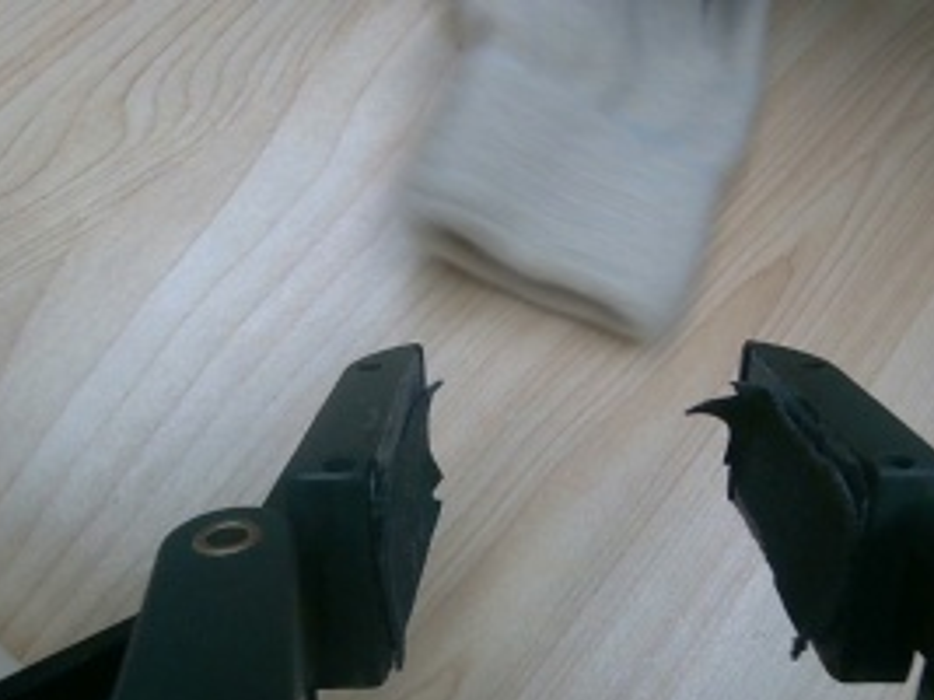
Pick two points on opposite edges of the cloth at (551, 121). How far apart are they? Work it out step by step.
True size: about 8.3 cm
Edge pixels: (449, 88), (725, 178)
Apparent size = sqrt((725 - 449)^2 + (178 - 88)^2) = 290 px
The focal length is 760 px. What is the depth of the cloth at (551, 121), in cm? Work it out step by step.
Distance = focal length * true size / apparent size = 760 * 8.3 / 290 = 21.8 cm
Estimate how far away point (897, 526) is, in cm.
7.8
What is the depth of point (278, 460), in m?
0.174
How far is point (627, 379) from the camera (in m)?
0.196
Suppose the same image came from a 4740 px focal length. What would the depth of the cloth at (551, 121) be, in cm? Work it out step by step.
Distance = focal length * true size / apparent size = 4740 * 8.3 / 290 = 135.7 cm
